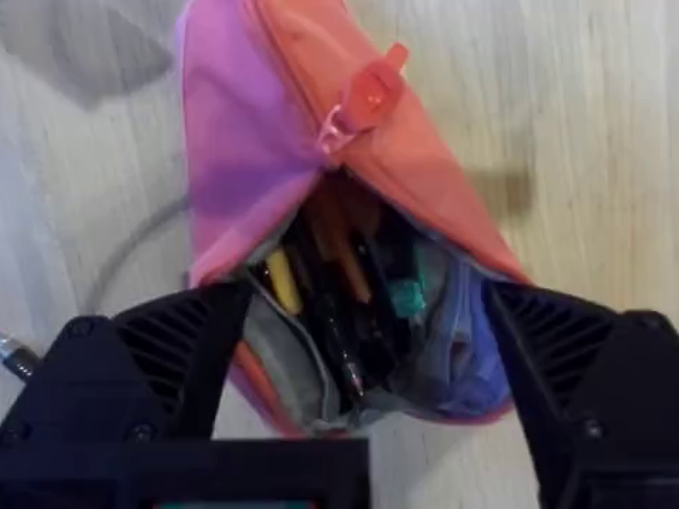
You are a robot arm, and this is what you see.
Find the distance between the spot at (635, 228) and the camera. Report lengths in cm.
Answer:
Approximately 27.6 cm
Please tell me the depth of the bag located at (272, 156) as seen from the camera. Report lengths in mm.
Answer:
Approximately 211 mm
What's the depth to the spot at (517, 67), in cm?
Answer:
Approximately 25.9 cm
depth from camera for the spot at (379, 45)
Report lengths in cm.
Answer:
Approximately 25.4 cm
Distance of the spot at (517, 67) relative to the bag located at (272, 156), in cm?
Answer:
Approximately 13.9 cm
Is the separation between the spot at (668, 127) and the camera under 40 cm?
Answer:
Yes
